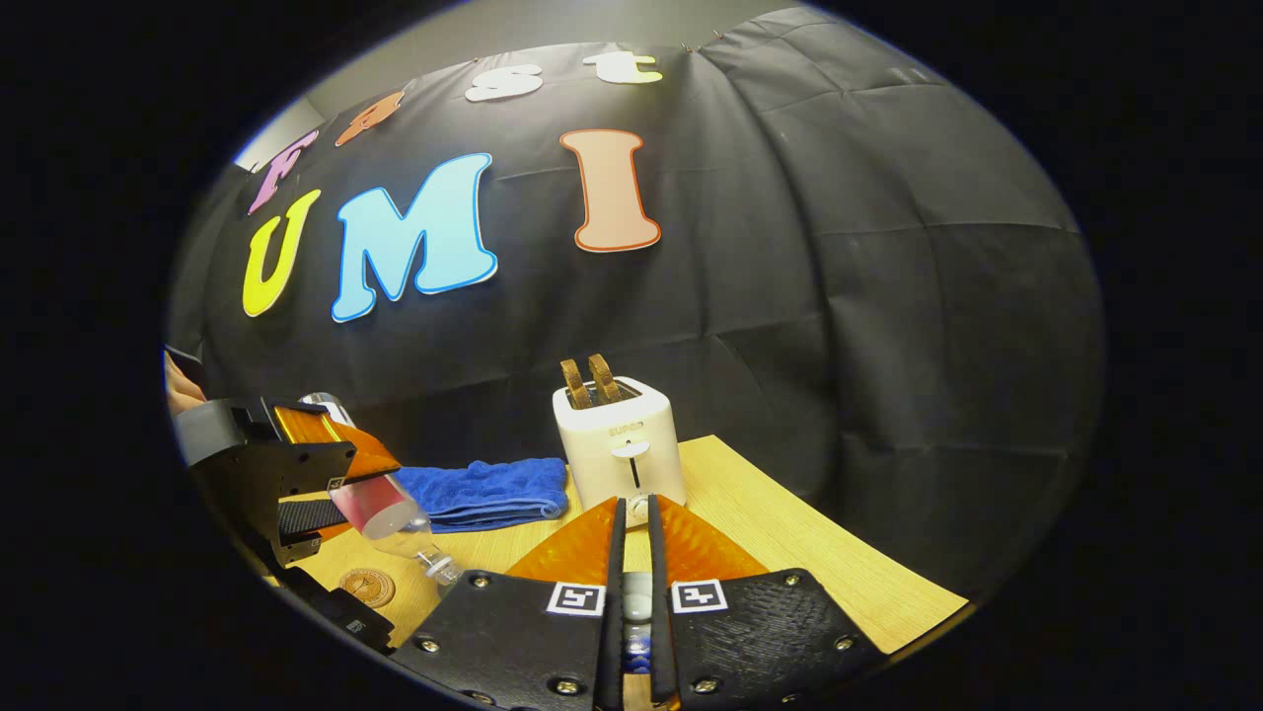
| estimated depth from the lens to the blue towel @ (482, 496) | 37 cm |
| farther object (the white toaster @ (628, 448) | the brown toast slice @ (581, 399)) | the brown toast slice |
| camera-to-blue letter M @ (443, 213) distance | 42 cm |
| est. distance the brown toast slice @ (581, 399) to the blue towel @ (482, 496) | 22 cm |
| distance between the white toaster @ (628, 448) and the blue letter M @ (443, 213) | 52 cm |
